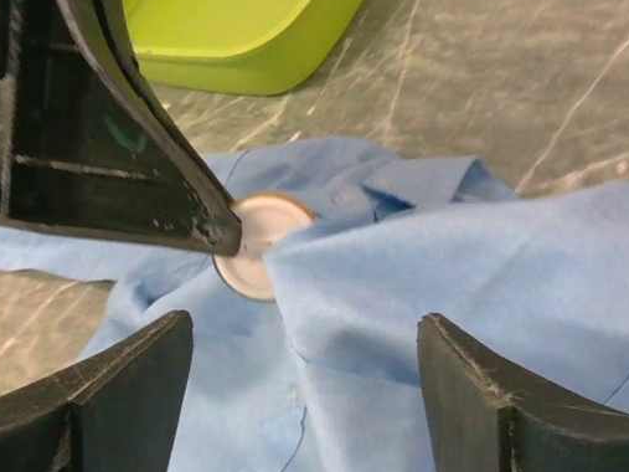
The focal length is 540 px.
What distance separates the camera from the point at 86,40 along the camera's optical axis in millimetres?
175

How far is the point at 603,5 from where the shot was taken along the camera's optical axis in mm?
421

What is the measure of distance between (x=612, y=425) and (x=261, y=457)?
31.2 centimetres

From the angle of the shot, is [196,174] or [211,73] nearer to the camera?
[196,174]

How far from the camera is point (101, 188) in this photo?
19.4cm

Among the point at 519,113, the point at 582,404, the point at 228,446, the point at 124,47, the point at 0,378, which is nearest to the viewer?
the point at 582,404

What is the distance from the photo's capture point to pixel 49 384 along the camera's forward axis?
94mm

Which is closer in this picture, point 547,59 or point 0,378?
point 547,59

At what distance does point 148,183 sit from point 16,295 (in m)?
0.41

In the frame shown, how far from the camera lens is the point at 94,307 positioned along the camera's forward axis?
0.48m

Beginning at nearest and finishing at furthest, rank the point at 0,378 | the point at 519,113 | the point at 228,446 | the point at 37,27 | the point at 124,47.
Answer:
the point at 37,27
the point at 124,47
the point at 228,446
the point at 519,113
the point at 0,378

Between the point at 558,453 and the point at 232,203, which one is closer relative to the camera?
the point at 558,453

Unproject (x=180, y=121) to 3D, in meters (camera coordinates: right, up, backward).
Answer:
(-0.137, 0.117, -0.557)

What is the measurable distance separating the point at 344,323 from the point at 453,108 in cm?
29.4

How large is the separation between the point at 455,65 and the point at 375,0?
0.13 m

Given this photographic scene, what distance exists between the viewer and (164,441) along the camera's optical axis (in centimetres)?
12.2

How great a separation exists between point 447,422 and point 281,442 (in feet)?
0.84

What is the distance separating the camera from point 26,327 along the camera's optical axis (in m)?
0.50

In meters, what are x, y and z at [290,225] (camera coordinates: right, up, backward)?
(-0.009, 0.004, -0.203)

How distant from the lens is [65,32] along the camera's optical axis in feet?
0.60

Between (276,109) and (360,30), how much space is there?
11.1cm

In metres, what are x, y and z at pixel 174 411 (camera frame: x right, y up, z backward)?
(-0.035, -0.043, -0.132)

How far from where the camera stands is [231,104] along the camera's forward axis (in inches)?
21.24
